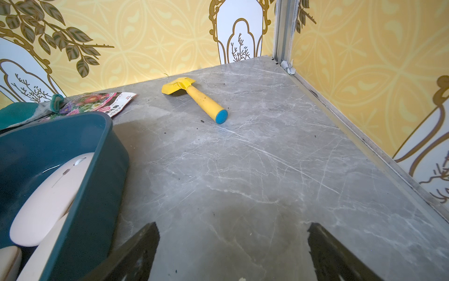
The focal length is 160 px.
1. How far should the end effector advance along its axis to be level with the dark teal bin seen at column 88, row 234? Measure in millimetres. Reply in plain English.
Looking down the gripper's axis, the fingertips are behind the dark teal bin by 19 millimeters.
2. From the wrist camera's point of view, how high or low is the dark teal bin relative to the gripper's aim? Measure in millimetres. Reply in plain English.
Aligning the fingers with the dark teal bin, as seen in the wrist camera, takes a vertical move of 33 millimeters down.
